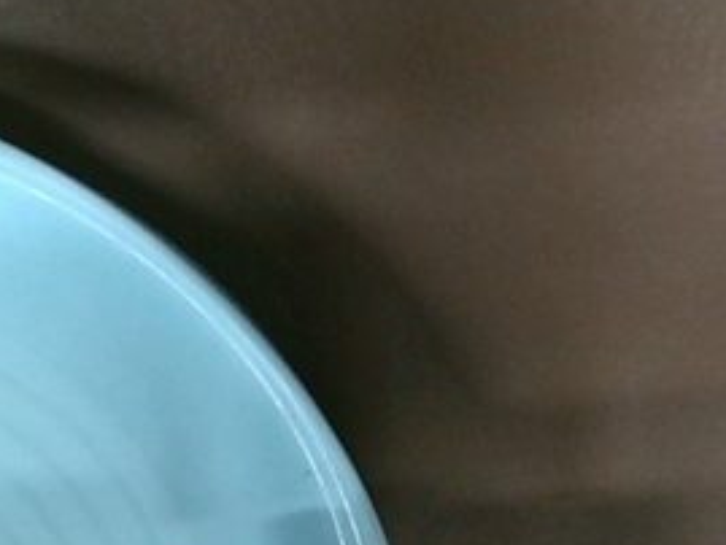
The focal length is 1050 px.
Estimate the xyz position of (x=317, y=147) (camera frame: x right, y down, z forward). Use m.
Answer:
(-0.006, -0.018, 0.151)

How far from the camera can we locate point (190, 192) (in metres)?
0.16

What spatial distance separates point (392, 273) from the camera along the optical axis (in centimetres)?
15.6

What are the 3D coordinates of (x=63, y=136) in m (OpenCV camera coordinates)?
(-0.043, -0.020, 0.156)

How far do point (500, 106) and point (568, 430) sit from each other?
0.169 ft

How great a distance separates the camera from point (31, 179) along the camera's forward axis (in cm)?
14.7

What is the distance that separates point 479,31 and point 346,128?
2.3 cm

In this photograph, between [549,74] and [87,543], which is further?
[87,543]

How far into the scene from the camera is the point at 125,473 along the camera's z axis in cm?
17.0

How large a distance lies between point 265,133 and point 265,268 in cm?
2.0

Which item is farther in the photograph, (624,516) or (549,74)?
(624,516)

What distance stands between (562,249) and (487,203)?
0.043 ft

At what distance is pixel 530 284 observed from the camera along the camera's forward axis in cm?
15.3

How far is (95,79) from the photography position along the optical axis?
0.15m

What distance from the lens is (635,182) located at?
146 millimetres

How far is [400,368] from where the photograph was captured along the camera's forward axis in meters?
0.16

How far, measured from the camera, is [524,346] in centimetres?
15.7

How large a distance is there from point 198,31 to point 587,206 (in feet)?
0.20

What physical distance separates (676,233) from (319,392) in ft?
0.19

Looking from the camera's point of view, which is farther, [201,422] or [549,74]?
[201,422]

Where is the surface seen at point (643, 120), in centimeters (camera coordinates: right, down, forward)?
(3.9, -2.1, 14.3)
